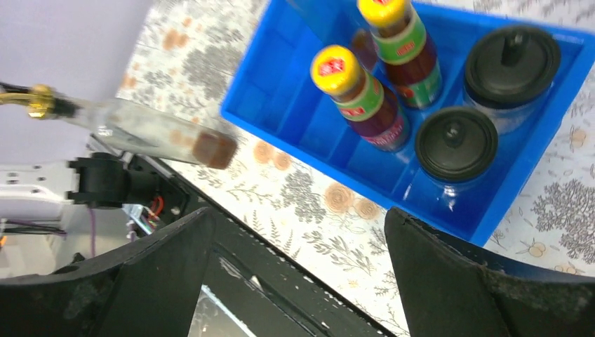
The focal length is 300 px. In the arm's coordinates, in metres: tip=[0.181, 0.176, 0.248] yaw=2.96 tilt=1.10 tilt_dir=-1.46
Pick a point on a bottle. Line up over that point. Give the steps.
Bottle: pixel (366, 102)
Spot straight below the gripper: (403, 212)
Error right in the image ≈ 0.006 m (measured parallel to the ground, though from here the point appears left of the landing spot)
Error up in the image ≈ 0.087 m
Image right, in the arm's axes = (cos(yaw), sin(yaw)) = (cos(2.96), sin(2.96)) = (-0.984, 0.181)
Image up, in the arm's axes = (-sin(yaw), cos(yaw)) = (-0.181, -0.984)
Move = error right * image right + error up * image up = 0.006 * (-0.984, 0.181) + 0.087 * (-0.181, -0.984) = (-0.022, -0.085) m
Target = tip + move = (0.181, 0.176) + (-0.022, -0.085) = (0.159, 0.091) m
Length of the move = sqrt((-0.022)^2 + (-0.085)^2) = 0.088 m
Lined up to begin with (within 0.02 m)? 0.088 >= 0.02, so no
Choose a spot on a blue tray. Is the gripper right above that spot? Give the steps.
Blue tray: pixel (276, 104)
Spot straight below the gripper: (403, 212)
Error right in the image ≈ -0.181 m
Error up in the image ≈ 0.167 m
Image right, in the arm's axes = (cos(yaw), sin(yaw)) = (cos(2.96), sin(2.96)) = (-0.984, 0.181)
Image up, in the arm's axes = (-sin(yaw), cos(yaw)) = (-0.181, -0.984)
Move = error right * image right + error up * image up = -0.181 * (-0.984, 0.181) + 0.167 * (-0.181, -0.984) = (0.148, -0.197) m
Target = tip + move = (0.181, 0.176) + (0.148, -0.197) = (0.329, -0.021) m
Length of the move = sqrt(0.148^2 + (-0.197)^2) = 0.246 m
Lined up (within 0.02 m)? 0.246 >= 0.02, so no
